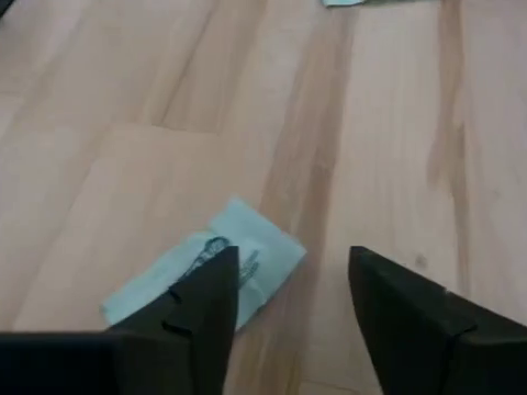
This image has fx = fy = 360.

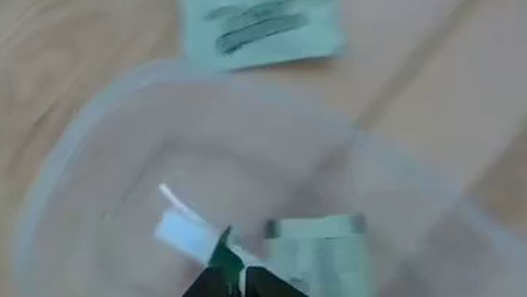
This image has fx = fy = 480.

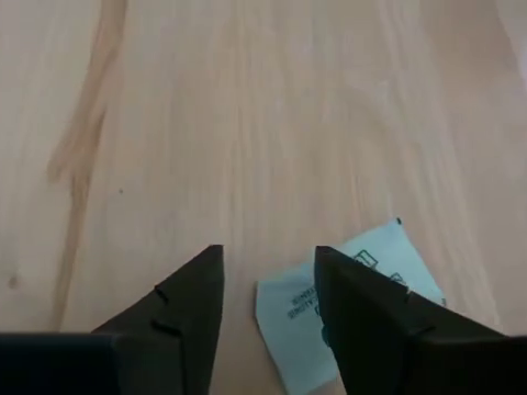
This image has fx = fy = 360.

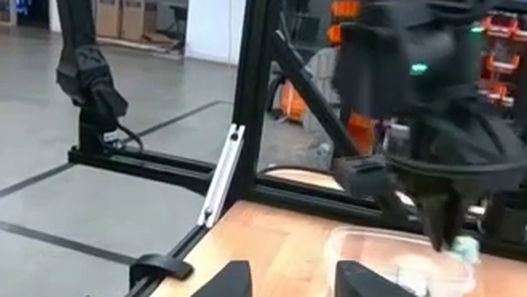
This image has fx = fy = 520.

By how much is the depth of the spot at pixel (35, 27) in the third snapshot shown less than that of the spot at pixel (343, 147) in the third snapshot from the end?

7.7 cm

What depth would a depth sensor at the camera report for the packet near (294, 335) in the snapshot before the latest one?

10.3 cm

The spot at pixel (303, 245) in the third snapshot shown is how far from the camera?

11.4 cm

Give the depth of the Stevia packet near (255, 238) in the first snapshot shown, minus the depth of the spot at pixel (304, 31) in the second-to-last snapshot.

-2.5 cm

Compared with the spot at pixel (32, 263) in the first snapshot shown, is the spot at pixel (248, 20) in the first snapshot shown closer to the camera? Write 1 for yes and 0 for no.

0

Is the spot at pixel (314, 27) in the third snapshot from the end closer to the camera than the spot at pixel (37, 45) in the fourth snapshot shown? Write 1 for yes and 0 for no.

1

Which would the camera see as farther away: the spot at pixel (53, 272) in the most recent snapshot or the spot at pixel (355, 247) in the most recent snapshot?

The spot at pixel (53, 272) in the most recent snapshot

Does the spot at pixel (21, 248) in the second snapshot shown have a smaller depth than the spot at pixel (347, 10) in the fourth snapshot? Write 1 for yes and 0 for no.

1

